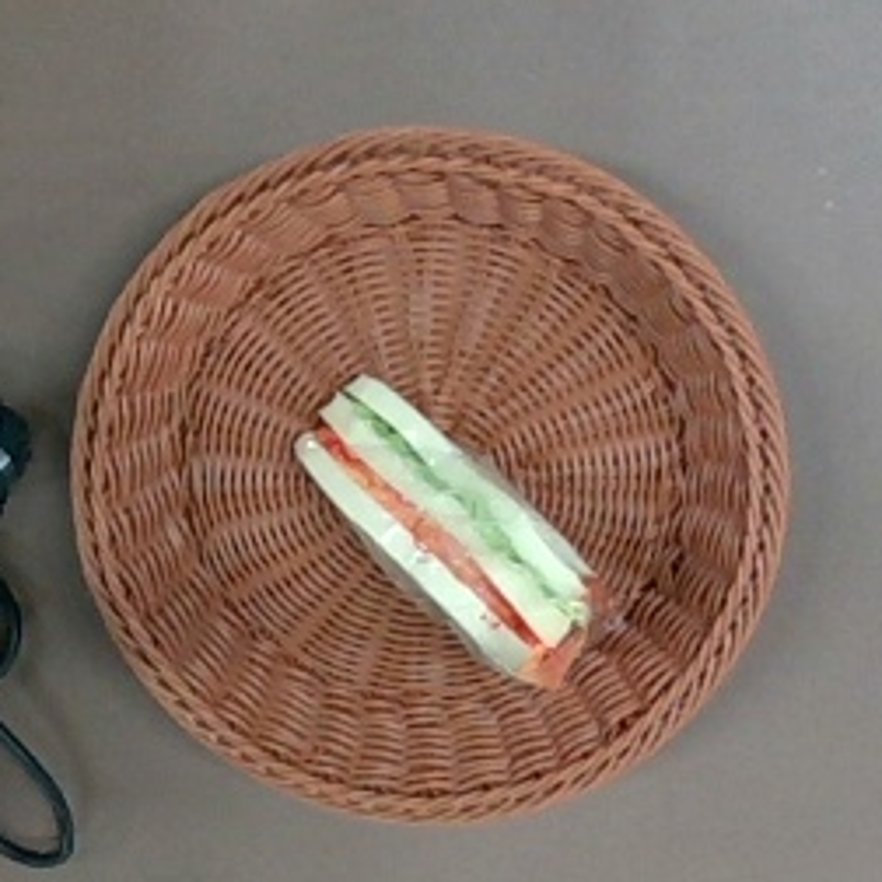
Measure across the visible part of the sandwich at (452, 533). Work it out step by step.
Physical size: about 5.4 cm
Opposite edges: (404, 582), (503, 483)
Size in pixels = sqrt((503 - 404)^2 + (582 - 483)^2) = 140 px
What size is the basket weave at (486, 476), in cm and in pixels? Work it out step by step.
Physical size: about 28.9 cm
Opposite edges: (75, 476), (785, 476)
Size in pixels = 785 - 75 = 710 px
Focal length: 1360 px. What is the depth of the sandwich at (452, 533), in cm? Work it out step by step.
Depth = focal length * physical size / size in pixels = 1360 * 5.4 / 140 = 52.5 cm
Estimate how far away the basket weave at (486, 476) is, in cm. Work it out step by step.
Depth = focal length * physical size / size in pixels = 1360 * 28.9 / 710 = 55.4 cm
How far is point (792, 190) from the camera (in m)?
0.575
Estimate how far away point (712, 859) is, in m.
0.654
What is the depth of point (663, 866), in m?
0.656
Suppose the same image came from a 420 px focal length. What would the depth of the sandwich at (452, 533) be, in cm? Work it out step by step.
Depth = focal length * physical size / size in pixels = 420 * 5.4 / 140 = 16.2 cm
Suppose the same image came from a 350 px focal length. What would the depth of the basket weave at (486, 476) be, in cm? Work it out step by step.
Depth = focal length * physical size / size in pixels = 350 * 28.9 / 710 = 14.2 cm
